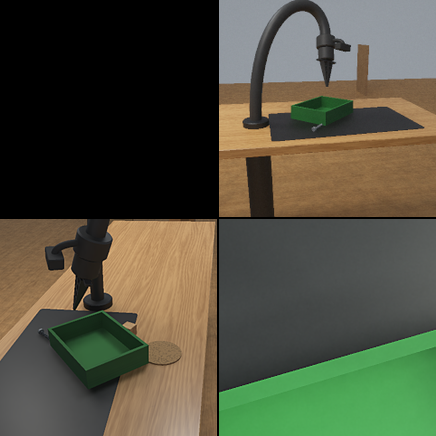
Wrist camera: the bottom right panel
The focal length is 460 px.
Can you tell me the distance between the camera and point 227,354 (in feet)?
0.824

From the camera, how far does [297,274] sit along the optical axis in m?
0.256

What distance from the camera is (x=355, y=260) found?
0.257 metres

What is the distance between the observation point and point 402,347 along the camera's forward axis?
20.3 cm
